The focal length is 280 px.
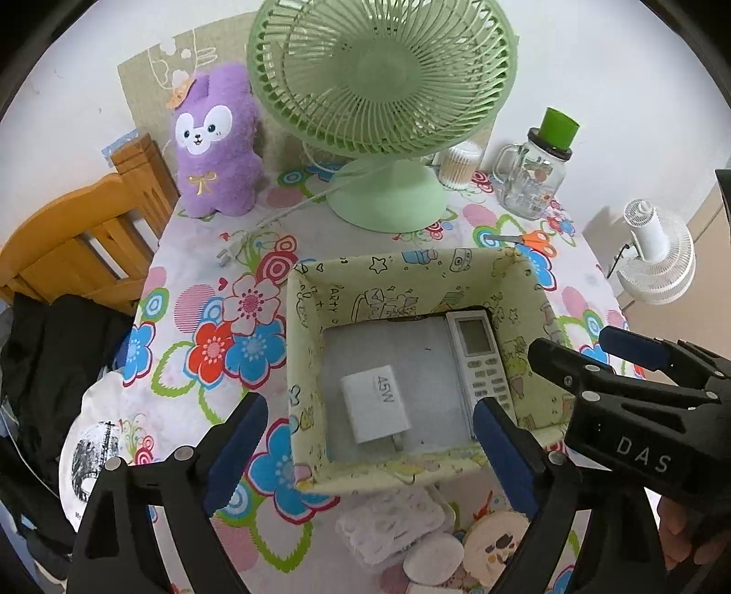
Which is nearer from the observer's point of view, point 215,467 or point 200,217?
point 215,467

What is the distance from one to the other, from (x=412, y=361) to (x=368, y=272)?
10.3 cm

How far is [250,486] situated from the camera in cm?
20.5

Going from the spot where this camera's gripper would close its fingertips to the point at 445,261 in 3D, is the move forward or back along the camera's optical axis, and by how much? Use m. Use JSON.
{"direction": "forward", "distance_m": 0.077}

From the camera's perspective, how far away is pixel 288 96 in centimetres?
16.8

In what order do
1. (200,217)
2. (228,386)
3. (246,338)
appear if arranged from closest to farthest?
1. (228,386)
2. (246,338)
3. (200,217)

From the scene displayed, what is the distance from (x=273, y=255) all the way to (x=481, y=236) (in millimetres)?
278

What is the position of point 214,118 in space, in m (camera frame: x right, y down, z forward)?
(-0.193, -0.251, 0.245)

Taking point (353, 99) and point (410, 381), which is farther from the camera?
point (410, 381)

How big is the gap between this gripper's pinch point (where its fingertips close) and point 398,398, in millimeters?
93

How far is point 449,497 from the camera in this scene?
0.209 m

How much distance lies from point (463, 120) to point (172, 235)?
413 mm

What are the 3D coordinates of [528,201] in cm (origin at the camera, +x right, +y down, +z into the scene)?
(24.6, -18.1, 35.3)

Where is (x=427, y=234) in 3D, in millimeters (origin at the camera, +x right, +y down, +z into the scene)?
(78, -111, 351)

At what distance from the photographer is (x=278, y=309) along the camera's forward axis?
29.0cm

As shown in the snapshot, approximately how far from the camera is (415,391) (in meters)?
0.249

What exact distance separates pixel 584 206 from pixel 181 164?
88.2 cm

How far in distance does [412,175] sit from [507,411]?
0.339 meters

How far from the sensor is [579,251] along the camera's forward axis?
367 millimetres

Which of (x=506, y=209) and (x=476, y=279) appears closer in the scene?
(x=476, y=279)

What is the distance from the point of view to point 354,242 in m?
0.338

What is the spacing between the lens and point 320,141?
0.754 feet

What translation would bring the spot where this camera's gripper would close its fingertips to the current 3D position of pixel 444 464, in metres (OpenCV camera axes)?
(0.045, 0.051, 0.016)

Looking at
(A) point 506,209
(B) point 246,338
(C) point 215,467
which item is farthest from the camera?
(A) point 506,209

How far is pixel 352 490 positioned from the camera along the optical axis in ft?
0.424

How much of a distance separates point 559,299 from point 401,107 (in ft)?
1.003

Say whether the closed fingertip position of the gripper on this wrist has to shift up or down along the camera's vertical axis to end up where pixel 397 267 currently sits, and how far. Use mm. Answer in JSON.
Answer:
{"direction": "up", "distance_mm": 73}
